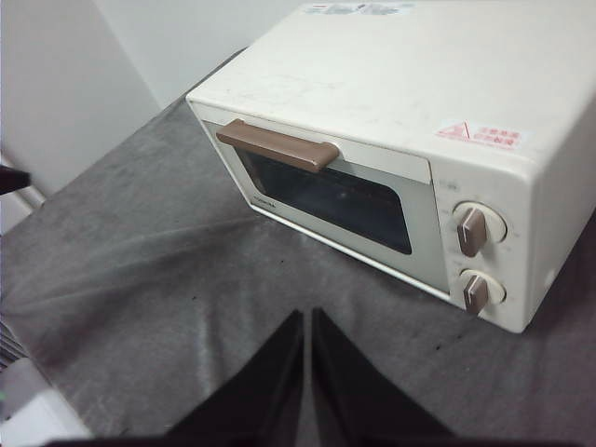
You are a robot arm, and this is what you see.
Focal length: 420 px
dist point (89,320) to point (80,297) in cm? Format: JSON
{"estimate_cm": 5.5}
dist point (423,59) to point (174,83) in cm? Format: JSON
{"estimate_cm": 134.3}
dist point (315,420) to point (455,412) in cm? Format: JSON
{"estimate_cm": 12.2}
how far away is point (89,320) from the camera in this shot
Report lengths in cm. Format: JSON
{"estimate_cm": 56.1}
